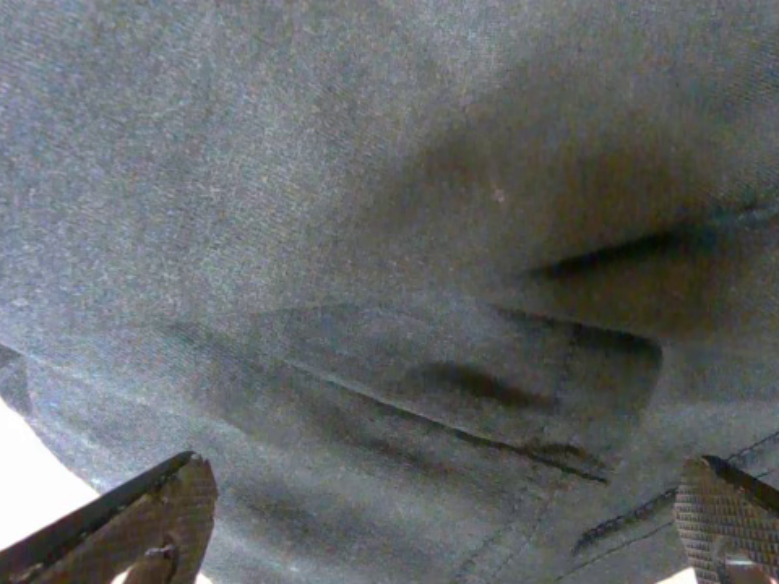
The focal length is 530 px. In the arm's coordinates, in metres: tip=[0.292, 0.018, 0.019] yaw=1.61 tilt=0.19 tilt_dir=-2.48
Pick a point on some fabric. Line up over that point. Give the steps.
Fabric: at (512, 334)
Spot straight below the gripper: (456, 417)
Gap right in the image ≈ 0.011 m
Gap up in the image ≈ 0.021 m
Image right, in the arm's axes = (cos(yaw), sin(yaw)) = (cos(1.61), sin(1.61)) = (-0.039, 0.999)
Image up, in the arm's axes = (-sin(yaw), cos(yaw)) = (-0.999, -0.039)
Move = gap right × image right + gap up × image up = 0.011 × (-0.039, 0.999) + 0.021 × (-0.999, -0.039) = (-0.021, 0.010) m
New position = tip + move = (0.292, 0.018) + (-0.021, 0.010) = (0.271, 0.028) m
Length of the move = √((-0.021)² + 0.010²) = 0.023 m
Already lined up (within 0.02 m)? 0.023 ≥ 0.02, so no
